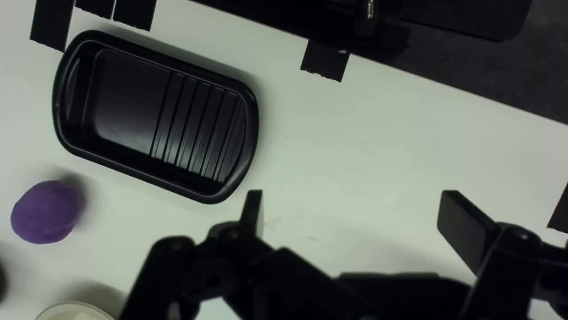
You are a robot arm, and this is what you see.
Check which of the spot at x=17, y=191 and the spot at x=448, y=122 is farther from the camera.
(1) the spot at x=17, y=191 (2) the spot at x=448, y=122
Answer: (1)
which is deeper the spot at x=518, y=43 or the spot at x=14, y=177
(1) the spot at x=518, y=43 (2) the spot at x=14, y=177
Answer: (1)
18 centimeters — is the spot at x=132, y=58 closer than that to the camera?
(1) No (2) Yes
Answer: (1)
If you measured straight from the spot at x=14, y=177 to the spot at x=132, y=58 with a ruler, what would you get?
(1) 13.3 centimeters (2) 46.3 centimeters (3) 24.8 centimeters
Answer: (3)
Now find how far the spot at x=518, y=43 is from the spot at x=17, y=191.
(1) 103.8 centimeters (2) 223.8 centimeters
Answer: (1)
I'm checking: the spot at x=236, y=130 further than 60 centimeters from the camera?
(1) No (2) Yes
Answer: (1)
